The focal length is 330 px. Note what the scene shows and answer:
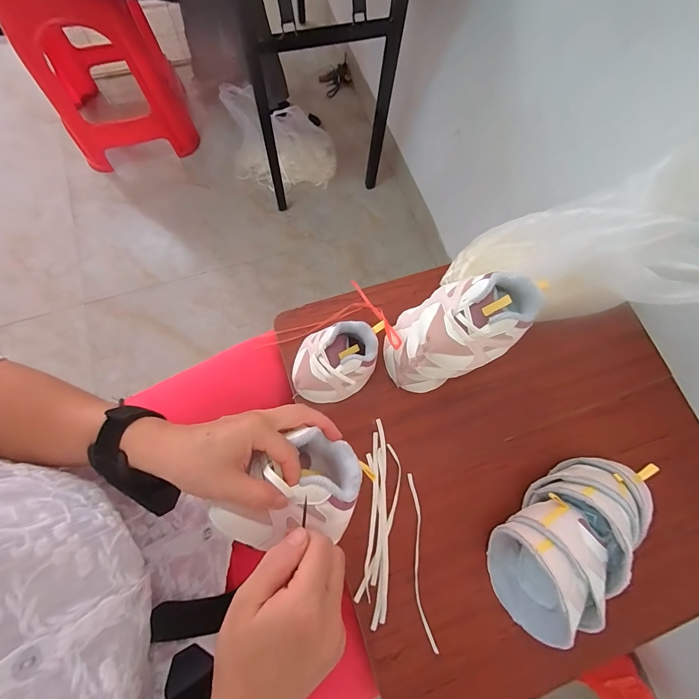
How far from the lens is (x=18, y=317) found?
1.057 m

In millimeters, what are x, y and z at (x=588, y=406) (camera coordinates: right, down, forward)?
(372, 89, 520)

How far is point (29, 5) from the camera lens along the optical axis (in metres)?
0.835

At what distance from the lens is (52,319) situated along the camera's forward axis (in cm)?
105.7

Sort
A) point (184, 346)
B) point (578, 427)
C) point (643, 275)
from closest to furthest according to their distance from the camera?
point (643, 275), point (578, 427), point (184, 346)

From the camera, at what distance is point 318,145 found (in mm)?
1180

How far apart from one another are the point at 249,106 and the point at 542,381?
1.246m

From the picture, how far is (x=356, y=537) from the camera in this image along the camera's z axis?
0.441 metres

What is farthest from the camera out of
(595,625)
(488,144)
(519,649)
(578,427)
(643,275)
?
(488,144)

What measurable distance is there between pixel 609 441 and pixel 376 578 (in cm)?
39.7

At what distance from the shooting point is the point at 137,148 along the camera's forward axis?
120.1 centimetres

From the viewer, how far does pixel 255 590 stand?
0.224 m

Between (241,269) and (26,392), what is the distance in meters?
0.904

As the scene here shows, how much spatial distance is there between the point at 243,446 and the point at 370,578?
11.49 inches

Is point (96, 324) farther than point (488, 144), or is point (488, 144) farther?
point (488, 144)

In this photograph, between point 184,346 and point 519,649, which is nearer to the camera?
point 519,649

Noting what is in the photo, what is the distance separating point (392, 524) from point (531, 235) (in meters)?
0.414

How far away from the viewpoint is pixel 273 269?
1145 millimetres

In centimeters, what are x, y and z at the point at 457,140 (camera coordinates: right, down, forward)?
(40.9, -78.7, 126.1)

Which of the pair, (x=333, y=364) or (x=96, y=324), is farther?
(x=96, y=324)

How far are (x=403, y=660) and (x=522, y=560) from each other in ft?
0.627

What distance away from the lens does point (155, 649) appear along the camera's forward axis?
0.965ft

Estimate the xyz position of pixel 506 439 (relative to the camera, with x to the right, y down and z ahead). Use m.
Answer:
(0.231, 0.132, 0.493)
